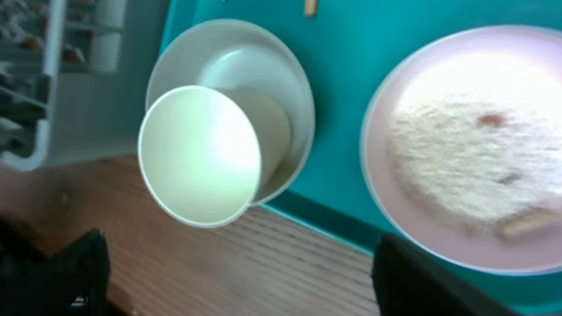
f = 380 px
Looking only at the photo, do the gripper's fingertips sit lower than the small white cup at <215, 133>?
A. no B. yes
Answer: B
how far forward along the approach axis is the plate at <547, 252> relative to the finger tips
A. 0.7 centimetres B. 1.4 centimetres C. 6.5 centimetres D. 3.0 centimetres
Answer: C
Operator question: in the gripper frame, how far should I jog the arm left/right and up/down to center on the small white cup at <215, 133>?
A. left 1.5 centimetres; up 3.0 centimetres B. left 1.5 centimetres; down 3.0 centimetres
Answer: B
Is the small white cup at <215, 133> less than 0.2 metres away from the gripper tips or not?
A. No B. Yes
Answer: B
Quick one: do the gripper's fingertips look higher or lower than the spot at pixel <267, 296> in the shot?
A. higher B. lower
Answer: A
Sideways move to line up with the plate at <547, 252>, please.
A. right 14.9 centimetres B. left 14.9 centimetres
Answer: A
